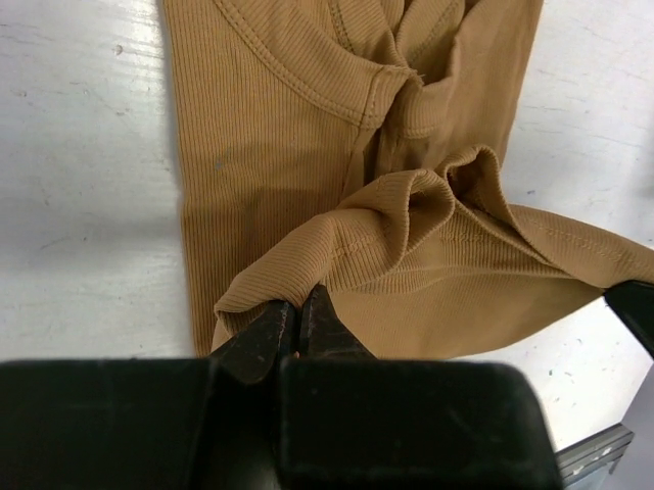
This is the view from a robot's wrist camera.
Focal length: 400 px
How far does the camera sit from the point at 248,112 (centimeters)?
16.2 cm
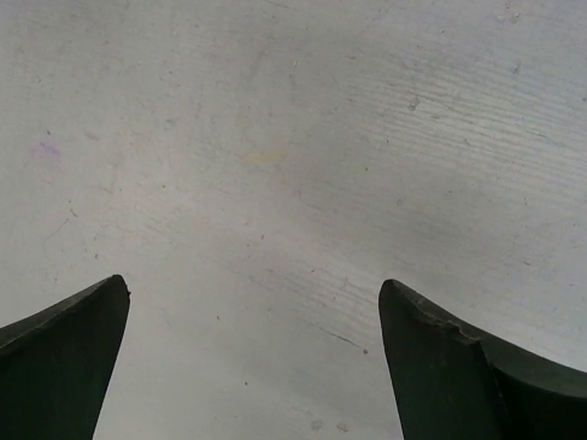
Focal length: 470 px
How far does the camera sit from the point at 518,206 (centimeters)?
22.9 cm
